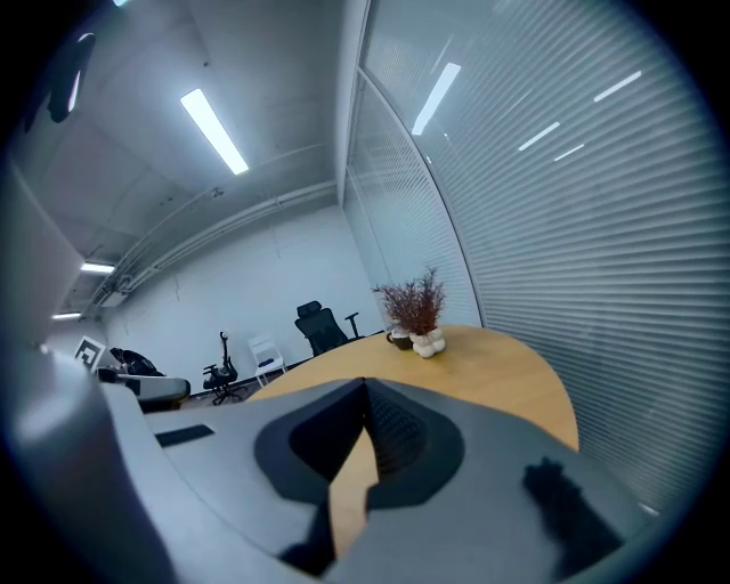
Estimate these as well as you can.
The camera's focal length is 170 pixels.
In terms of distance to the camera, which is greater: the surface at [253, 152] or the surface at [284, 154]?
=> surface at [284, 154]
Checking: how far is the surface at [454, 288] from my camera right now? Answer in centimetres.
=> 75
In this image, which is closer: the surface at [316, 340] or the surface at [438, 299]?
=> surface at [438, 299]
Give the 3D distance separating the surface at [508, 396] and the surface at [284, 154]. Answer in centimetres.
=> 305
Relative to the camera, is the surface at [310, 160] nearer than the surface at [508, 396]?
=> no
